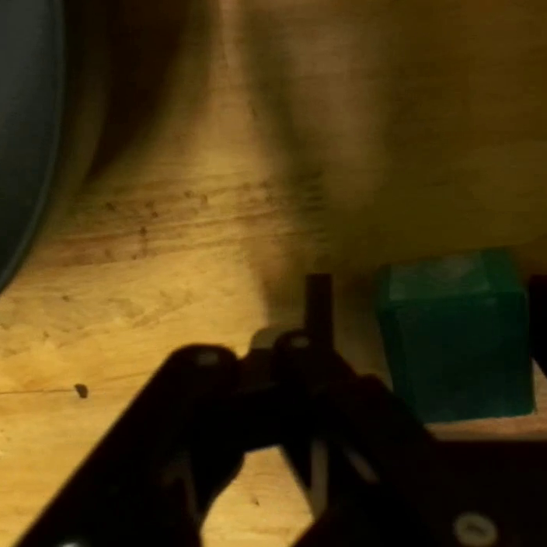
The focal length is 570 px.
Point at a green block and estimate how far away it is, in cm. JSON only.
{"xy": [452, 297], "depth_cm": 14.6}
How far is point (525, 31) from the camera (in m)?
0.14
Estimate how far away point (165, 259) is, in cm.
18.2
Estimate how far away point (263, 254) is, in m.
0.18
